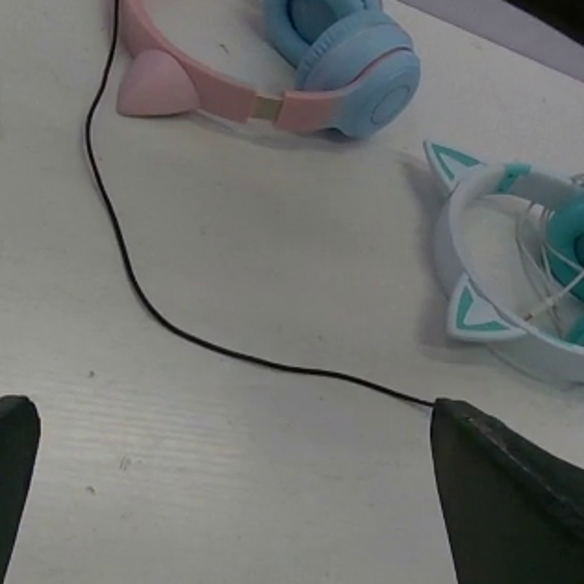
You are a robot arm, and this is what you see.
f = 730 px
How wide is the cat ear at (156,86) from the gripper's point of view? A rough figure will do.
0.04 m
For this image, determine the depth of the headphones at (355,62). A rough figure will do.
0.46 m
What's the distance to the cat ear at (156,86) from the camera position? A rough figure will do.
0.44 m
